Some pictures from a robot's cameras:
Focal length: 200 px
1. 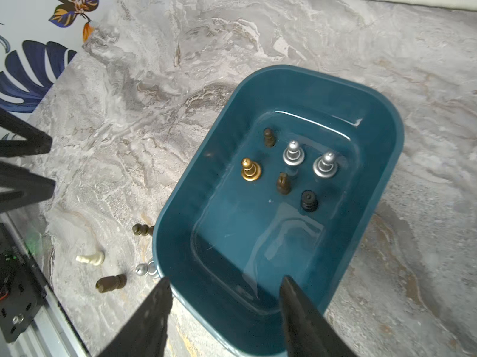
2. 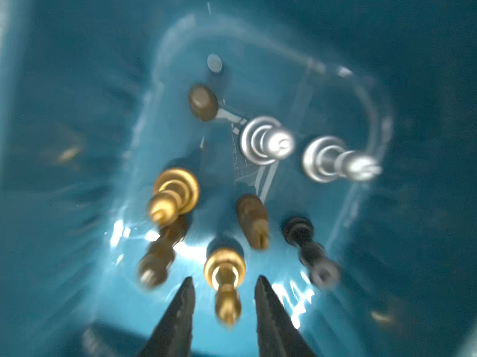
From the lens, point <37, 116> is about 5.4 cm away.
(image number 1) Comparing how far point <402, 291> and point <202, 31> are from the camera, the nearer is point <402, 291>.
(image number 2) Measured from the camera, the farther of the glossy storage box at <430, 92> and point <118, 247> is point <118, 247>.
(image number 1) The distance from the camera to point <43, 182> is 13.0 cm.
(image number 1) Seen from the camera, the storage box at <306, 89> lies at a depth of 22.5 cm.
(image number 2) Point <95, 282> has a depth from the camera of 11.9 cm.
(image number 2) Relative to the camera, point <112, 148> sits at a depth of 9.3 cm.
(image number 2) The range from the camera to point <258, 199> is 11.7 cm.
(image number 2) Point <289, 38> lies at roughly 10.8 cm from the camera.
